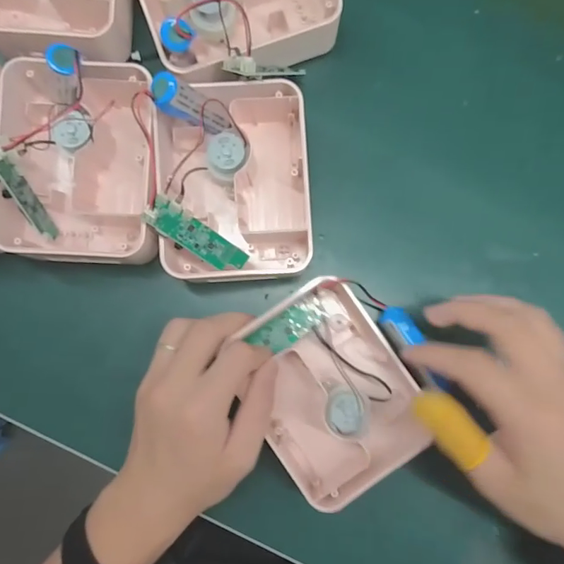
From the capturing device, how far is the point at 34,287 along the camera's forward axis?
36.6 cm

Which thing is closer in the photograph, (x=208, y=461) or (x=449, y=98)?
(x=208, y=461)

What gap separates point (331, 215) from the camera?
1.231 feet

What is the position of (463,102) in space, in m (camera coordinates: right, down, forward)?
(0.139, -0.137, 0.365)

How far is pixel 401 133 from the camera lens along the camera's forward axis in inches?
14.63

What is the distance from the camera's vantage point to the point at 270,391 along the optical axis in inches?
11.80

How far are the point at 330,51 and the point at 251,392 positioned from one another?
26.1cm

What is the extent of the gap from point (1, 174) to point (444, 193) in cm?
30.0

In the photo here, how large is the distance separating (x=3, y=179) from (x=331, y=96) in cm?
23.1

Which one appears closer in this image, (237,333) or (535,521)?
(535,521)

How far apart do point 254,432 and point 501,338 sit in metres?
0.15

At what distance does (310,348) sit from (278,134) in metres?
0.16

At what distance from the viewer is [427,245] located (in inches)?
14.41

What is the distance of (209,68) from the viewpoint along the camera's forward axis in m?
0.34

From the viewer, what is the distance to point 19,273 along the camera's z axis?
0.36 meters

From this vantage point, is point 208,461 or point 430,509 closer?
point 208,461

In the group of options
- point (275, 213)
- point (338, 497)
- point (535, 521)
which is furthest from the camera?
point (275, 213)

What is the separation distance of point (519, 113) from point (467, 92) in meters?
0.04

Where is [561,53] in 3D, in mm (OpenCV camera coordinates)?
(217, -177, 368)

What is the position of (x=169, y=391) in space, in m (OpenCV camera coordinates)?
(-0.066, 0.064, 0.283)

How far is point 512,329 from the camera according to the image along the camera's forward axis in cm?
25.6

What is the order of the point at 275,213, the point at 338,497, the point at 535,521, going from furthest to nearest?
the point at 275,213, the point at 338,497, the point at 535,521

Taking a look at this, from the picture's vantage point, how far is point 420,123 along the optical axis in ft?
1.21
